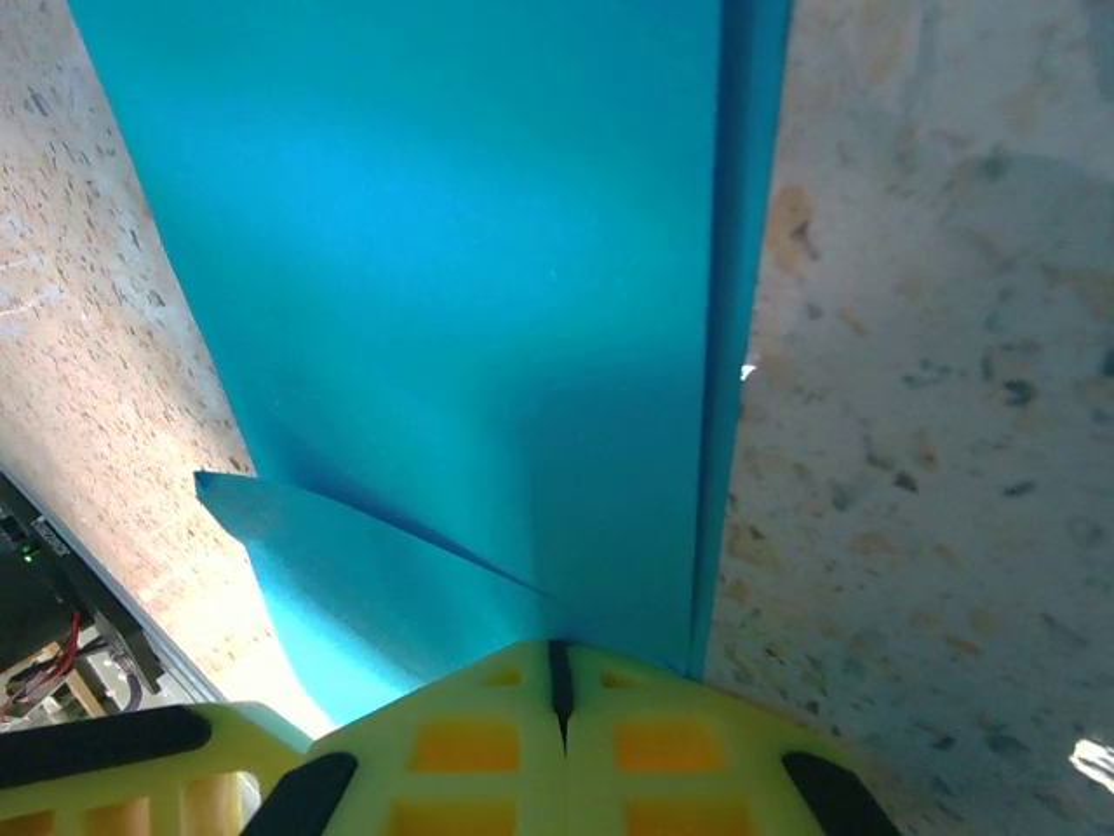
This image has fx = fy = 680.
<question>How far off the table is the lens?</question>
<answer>The camera is at 4.6 centimetres.</answer>
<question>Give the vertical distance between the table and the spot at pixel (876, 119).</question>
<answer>Its height is 0.0 centimetres.</answer>
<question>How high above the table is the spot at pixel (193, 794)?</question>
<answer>Its height is 4.1 centimetres.</answer>
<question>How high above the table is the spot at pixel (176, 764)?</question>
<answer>It's 4.1 centimetres up.</answer>
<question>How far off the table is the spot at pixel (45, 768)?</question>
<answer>It's 5.1 centimetres up.</answer>
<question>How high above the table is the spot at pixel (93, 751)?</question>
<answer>It's 4.7 centimetres up.</answer>
